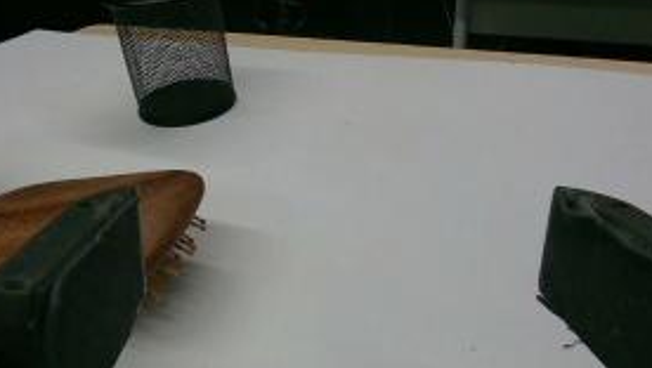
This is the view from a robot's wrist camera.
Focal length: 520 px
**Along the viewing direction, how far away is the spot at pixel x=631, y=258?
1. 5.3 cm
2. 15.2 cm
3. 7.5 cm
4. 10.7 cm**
3

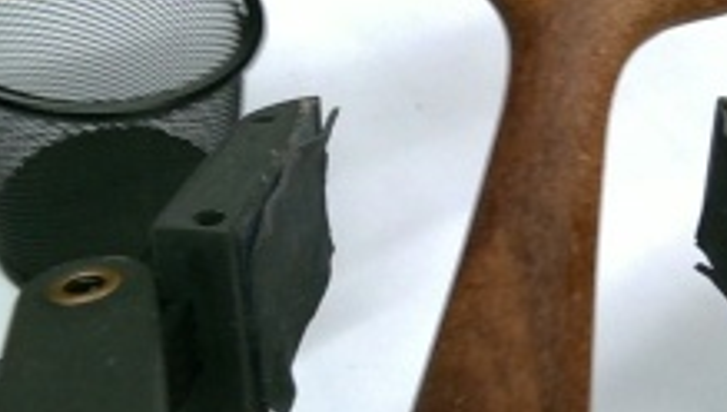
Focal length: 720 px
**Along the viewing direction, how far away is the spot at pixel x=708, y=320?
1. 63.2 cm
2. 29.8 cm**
2

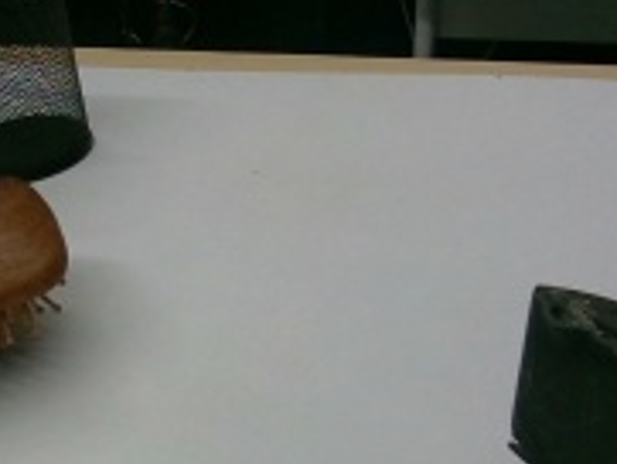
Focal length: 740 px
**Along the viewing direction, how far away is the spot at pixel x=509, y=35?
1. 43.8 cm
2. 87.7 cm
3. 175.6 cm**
3

